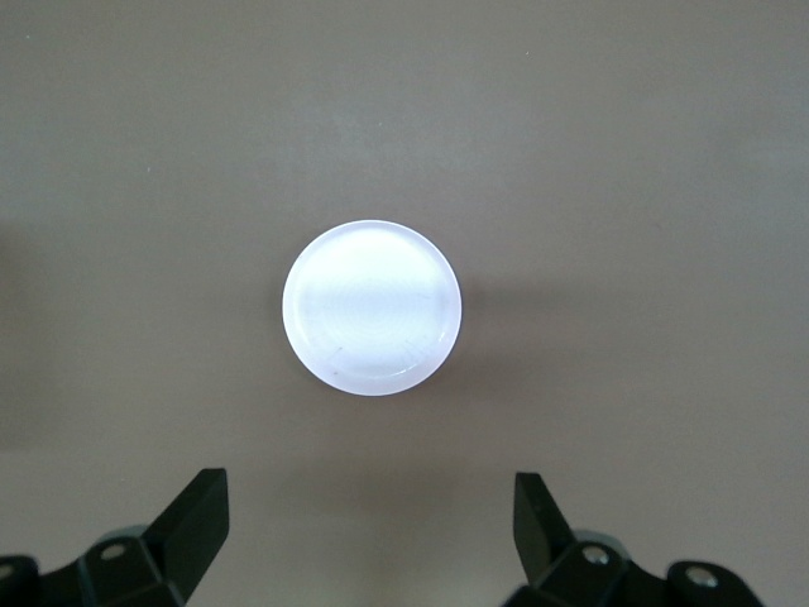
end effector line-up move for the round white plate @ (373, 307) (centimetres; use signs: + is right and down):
(-2.2, -1.6)
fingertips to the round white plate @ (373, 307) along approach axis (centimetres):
35.6
